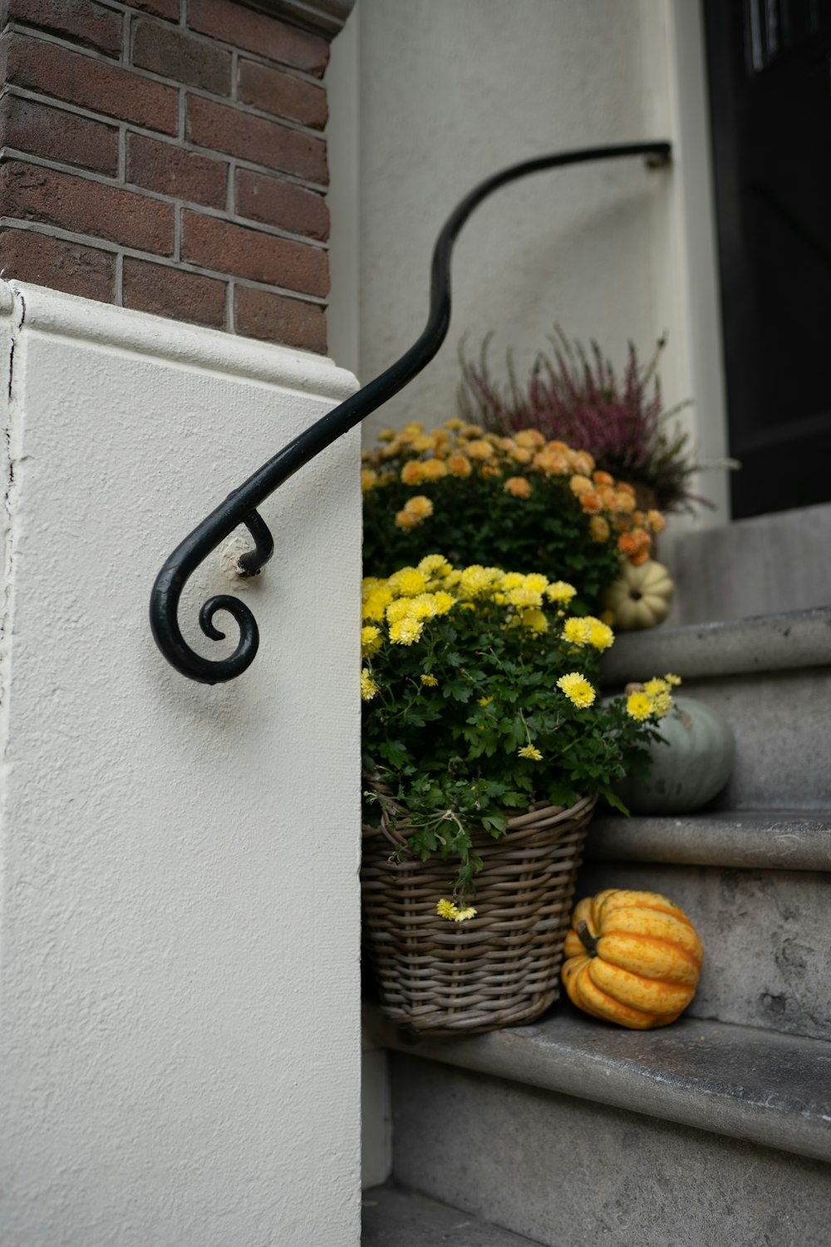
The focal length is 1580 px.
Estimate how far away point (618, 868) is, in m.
2.060
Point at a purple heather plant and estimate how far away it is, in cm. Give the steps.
Pixel: (591, 416)
Endpoints: (461, 353), (710, 503)
Apparent span = √((710 − 461)² + (503 − 353)²) = 291 px
Physical span ≈ 48.4 cm
Distance = focal length × physical span / apparent span = 1580 × 48.4 / 291 = 262.8 cm
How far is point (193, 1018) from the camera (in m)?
1.603
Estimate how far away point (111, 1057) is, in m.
1.552
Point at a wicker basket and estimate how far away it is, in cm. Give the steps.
Pixel: (481, 944)
Endpoints: (381, 999), (593, 807)
Apparent span = √((593 − 381)² + (999 − 807)²) = 286 px
Physical span ≈ 33.5 cm
Distance = focal length × physical span / apparent span = 1580 × 33.5 / 286 = 185.1 cm
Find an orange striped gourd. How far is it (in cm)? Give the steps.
Pixel: (631, 958)
Endpoints: (578, 904), (683, 1009)
Apparent span = √((683 − 578)² + (1009 − 904)²) = 148 px
Physical span ≈ 17.2 cm
Distance = focal length × physical span / apparent span = 1580 × 17.2 / 148 = 183.6 cm
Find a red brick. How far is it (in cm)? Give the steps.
Pixel: (253, 254)
Endpoints: (182, 232), (328, 277)
Apparent span = √((328 − 182)² + (277 − 232)²) = 153 px
Physical span ≈ 17.4 cm
Distance = focal length × physical span / apparent span = 1580 × 17.4 / 153 = 179.7 cm
